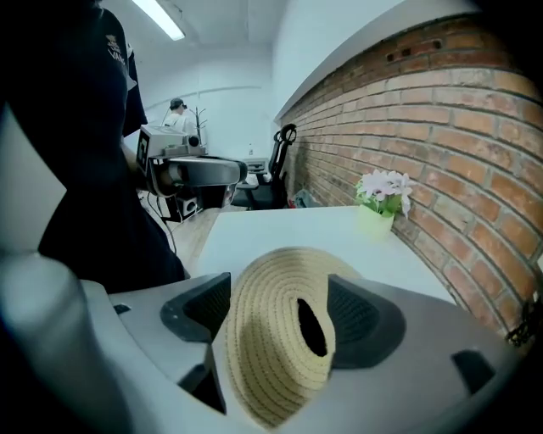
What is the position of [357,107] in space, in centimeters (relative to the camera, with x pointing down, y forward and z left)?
(-49.1, 42.3, -38.6)

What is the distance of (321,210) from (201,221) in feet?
6.17

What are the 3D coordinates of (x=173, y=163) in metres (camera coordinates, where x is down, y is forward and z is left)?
(-0.066, 0.136, 0.133)

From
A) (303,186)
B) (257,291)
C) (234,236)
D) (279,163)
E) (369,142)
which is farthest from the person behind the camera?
(303,186)

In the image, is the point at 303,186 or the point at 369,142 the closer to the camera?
the point at 369,142

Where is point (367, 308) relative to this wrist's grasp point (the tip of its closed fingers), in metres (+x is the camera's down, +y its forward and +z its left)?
(-0.009, -0.064, -0.050)

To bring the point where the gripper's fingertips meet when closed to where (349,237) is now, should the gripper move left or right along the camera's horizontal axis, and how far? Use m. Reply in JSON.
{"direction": "right", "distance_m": 0.234}

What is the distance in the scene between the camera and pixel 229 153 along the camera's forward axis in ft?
7.62

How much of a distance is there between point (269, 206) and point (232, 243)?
0.98 metres

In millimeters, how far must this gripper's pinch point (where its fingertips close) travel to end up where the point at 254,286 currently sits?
44

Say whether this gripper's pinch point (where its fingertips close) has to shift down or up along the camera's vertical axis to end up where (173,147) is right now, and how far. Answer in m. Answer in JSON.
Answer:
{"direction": "up", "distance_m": 0.151}

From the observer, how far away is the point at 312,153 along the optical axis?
994mm

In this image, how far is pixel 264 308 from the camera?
0.11m

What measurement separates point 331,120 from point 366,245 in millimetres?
761

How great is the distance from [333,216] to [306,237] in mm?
165

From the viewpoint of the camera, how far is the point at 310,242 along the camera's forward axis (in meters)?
0.34

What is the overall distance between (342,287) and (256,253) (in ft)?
0.86

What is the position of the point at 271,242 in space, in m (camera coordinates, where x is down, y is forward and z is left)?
(0.079, 0.342, 0.006)

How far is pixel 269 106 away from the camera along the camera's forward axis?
2004mm

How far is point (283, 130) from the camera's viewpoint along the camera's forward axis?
1001 mm

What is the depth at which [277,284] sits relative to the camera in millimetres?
136

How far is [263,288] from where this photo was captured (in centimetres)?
13.2

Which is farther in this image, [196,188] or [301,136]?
[301,136]

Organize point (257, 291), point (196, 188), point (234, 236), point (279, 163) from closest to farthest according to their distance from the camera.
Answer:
point (257, 291) → point (196, 188) → point (234, 236) → point (279, 163)

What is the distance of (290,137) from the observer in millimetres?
1096

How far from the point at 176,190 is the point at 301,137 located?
135.7 cm

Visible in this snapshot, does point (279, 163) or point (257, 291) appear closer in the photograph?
point (257, 291)
